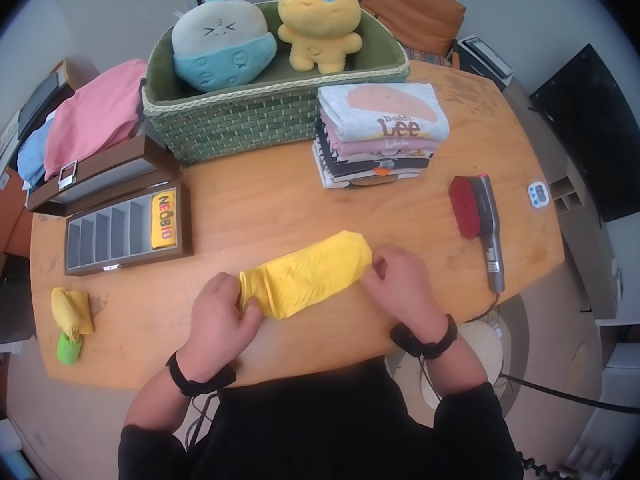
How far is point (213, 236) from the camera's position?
382 mm

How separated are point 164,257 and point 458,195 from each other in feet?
1.77

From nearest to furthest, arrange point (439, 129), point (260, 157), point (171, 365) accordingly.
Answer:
point (171, 365)
point (439, 129)
point (260, 157)

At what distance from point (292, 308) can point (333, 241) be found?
12.3 centimetres

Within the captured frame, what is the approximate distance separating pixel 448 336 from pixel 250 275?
11.78 inches

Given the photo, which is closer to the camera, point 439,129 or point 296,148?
point 439,129

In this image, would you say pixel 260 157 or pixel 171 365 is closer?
pixel 171 365

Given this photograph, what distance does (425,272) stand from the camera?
32.7cm

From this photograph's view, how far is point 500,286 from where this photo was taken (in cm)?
41.0

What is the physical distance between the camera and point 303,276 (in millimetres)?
375

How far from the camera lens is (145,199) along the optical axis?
337 mm

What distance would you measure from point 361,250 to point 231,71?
422 mm

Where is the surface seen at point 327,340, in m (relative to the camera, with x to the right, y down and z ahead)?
(0.012, 0.160, 0.367)

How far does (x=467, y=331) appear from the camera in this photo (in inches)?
43.19

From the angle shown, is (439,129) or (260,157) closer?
(439,129)

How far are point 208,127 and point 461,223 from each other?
484 mm

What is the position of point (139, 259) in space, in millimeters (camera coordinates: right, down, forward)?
(-296, 30, 322)

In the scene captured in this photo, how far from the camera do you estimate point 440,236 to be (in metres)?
0.43

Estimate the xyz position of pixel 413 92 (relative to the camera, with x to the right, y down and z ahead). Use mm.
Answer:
(141, -221, 301)

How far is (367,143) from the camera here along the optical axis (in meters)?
0.30

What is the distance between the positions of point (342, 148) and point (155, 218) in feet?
1.00

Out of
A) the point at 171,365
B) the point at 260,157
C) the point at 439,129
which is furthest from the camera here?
the point at 260,157

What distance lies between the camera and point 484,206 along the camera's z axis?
383 mm
